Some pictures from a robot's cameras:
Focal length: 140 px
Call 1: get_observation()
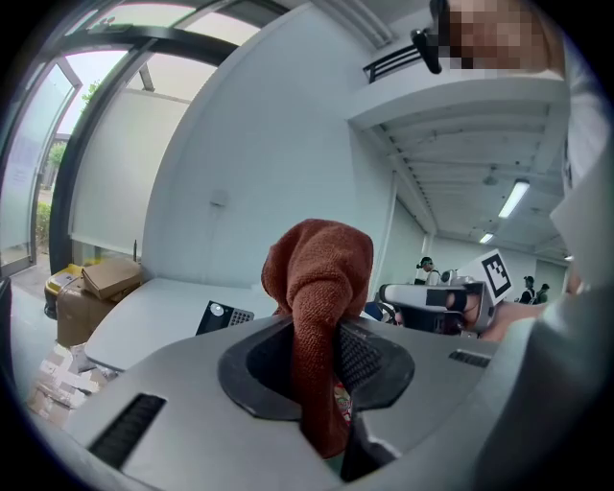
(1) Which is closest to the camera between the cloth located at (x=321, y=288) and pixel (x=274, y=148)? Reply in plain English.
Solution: In the depth comparison of the cloth located at (x=321, y=288) and pixel (x=274, y=148), the closer one is the cloth located at (x=321, y=288).
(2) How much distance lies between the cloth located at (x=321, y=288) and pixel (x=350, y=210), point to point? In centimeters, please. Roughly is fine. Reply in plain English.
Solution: The 3D distance between the cloth located at (x=321, y=288) and pixel (x=350, y=210) comes to 139 centimeters.
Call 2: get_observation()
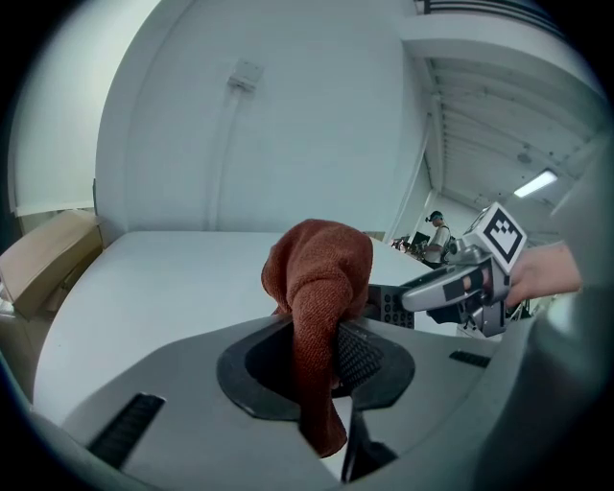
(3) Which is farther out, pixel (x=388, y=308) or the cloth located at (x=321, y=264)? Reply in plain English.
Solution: When pixel (x=388, y=308) and the cloth located at (x=321, y=264) are compared by camera distance, the farther is pixel (x=388, y=308).
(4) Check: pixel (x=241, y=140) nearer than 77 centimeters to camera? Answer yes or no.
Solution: yes
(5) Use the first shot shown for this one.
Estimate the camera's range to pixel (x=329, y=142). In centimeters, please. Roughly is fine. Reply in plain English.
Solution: The camera is separated from pixel (x=329, y=142) by 110 centimeters.
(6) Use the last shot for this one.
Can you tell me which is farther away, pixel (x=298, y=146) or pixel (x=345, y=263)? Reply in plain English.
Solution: Of pixel (x=298, y=146) and pixel (x=345, y=263), the camera is farther from pixel (x=298, y=146).
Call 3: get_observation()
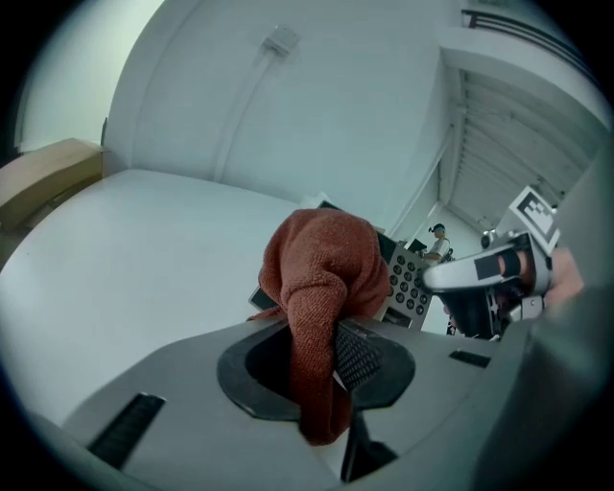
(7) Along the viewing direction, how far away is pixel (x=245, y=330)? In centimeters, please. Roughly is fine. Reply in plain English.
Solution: Along the camera's viewing axis, pixel (x=245, y=330) is 7 centimeters out.
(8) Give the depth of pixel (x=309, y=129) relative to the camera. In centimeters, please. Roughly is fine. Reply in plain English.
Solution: Pixel (x=309, y=129) lies at roughly 46 centimeters from the camera.
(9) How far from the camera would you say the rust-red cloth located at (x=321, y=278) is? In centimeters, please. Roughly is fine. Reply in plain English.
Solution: Measured from the camera, the rust-red cloth located at (x=321, y=278) is 9 centimeters away.
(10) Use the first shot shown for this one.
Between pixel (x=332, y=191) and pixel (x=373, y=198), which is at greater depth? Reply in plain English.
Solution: Between pixel (x=332, y=191) and pixel (x=373, y=198), the more distant from the lens is pixel (x=373, y=198).
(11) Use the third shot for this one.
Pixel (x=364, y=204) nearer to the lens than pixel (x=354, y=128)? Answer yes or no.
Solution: no
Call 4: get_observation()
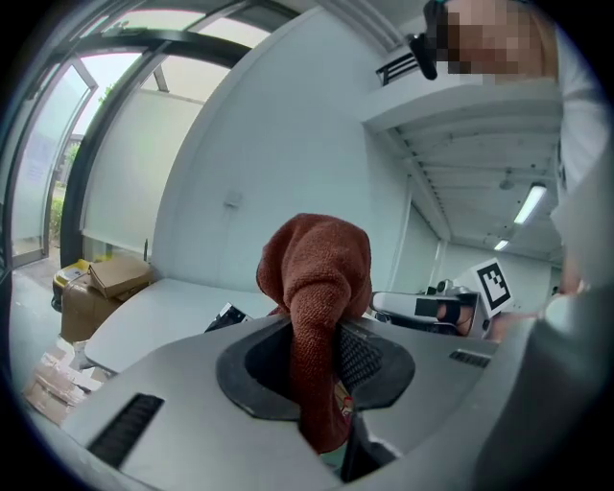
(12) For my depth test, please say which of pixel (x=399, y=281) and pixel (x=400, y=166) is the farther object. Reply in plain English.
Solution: Comparing pixel (x=399, y=281) with pixel (x=400, y=166), the object at greater depth is pixel (x=399, y=281).
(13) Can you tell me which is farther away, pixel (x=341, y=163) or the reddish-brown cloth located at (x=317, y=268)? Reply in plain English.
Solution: Of pixel (x=341, y=163) and the reddish-brown cloth located at (x=317, y=268), the one with the larger depth is pixel (x=341, y=163).
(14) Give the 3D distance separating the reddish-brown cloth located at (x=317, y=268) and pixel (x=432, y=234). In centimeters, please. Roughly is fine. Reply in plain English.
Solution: The distance of the reddish-brown cloth located at (x=317, y=268) from pixel (x=432, y=234) is about 459 centimeters.
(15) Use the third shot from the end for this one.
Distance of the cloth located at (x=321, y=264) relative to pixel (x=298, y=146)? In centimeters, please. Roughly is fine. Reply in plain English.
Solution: Taking depth into account, pixel (x=298, y=146) and the cloth located at (x=321, y=264) are 56 centimeters apart.
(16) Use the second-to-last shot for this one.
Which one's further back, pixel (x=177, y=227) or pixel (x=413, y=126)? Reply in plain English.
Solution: Comparing pixel (x=177, y=227) with pixel (x=413, y=126), the object at greater depth is pixel (x=413, y=126).
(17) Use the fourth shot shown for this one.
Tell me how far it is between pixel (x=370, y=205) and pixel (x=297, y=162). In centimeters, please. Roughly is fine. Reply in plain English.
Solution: Between pixel (x=370, y=205) and pixel (x=297, y=162), the distance is 84 centimeters.
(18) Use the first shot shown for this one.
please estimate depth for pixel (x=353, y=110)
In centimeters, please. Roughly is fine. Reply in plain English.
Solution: Pixel (x=353, y=110) appears at a camera distance of 108 centimeters.
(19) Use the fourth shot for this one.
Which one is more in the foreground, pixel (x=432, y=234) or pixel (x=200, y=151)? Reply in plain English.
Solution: Between pixel (x=432, y=234) and pixel (x=200, y=151), the one closer to the camera is pixel (x=200, y=151).
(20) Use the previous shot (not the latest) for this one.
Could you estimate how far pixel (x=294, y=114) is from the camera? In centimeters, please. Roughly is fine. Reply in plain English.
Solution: From where the picture was taken, pixel (x=294, y=114) is about 40 centimeters away.
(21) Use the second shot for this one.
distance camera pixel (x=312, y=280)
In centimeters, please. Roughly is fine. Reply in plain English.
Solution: Looking through the camera, pixel (x=312, y=280) is about 9 centimeters away.
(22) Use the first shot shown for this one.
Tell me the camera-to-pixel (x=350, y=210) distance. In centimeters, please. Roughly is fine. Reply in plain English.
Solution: Seen from the camera, pixel (x=350, y=210) lies at a depth of 138 centimeters.
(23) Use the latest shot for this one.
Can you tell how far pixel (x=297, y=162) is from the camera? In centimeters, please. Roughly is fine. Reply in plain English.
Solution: Pixel (x=297, y=162) has a depth from the camera of 89 centimeters.
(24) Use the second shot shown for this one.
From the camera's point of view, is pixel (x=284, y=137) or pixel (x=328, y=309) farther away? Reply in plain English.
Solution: Of pixel (x=328, y=309) and pixel (x=284, y=137), the camera is farther from pixel (x=284, y=137).
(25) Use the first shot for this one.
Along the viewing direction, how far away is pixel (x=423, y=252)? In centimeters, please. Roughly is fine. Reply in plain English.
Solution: From the lens, pixel (x=423, y=252) is about 393 centimeters away.
